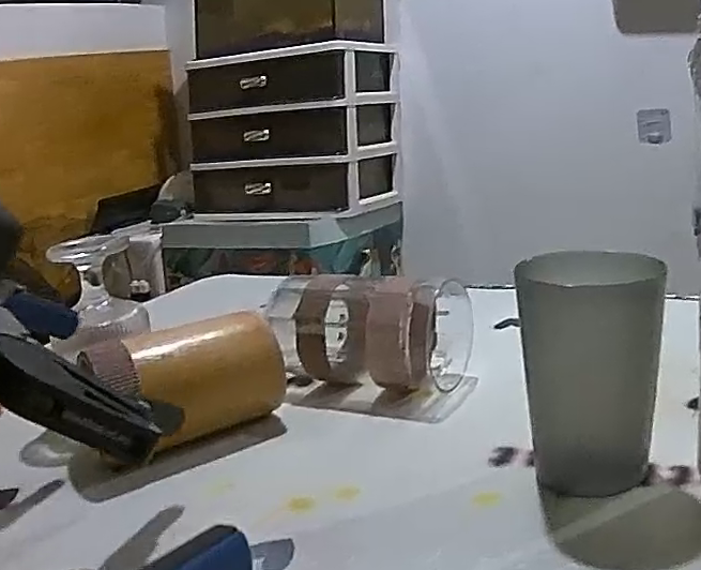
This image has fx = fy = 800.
[request] distance camera the point at (282, 461)
I need it in centimetres. Roughly is fine. Say it as you would aloud.
[reply] forty-six centimetres
[request] Which one is closer up, the point at (618, 162) or the point at (81, 386)?
[reply] the point at (81, 386)
[request] Looking at this photo, what's the depth of the point at (100, 193)? I need it in centimetres. Roughly is fine. Say it as you would aloud.
[reply] one hundred fifty-two centimetres
[request] Give the depth of the point at (161, 212) relative to the camera. I need it in centimetres. Roughly is fine. Say it as you would aloud.
[reply] one hundred forty-eight centimetres
[request] Give me the range from the camera to the point at (142, 61). I need it in centimetres. Roughly is fine. Say it as you would aloud.
[reply] one hundred sixty centimetres
[request] How far does the point at (62, 117) lie from the point of view of this shot? I need it in centimetres. Roughly is fine. Say it as you would aloud.
[reply] one hundred forty-three centimetres
[request] What's the length of the vector from the point at (81, 386) to the point at (142, 61)? I need it in centimetres. Roughly is fine. Say it as you would aloud.
[reply] one hundred thirty-nine centimetres
[request] How far is the point at (62, 117) from the point at (282, 461)? I need it in centimetres. Roughly is fine. Say it as you would aloud.
[reply] one hundred eighteen centimetres
